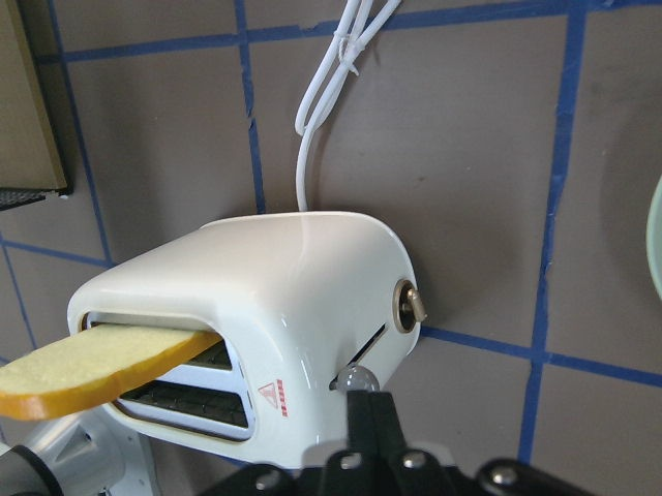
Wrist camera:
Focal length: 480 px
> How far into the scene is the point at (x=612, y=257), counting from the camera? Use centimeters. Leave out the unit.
31.1
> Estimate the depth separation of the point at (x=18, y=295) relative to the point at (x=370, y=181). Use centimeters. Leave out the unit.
35.1
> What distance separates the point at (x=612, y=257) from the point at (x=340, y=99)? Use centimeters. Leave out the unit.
22.1
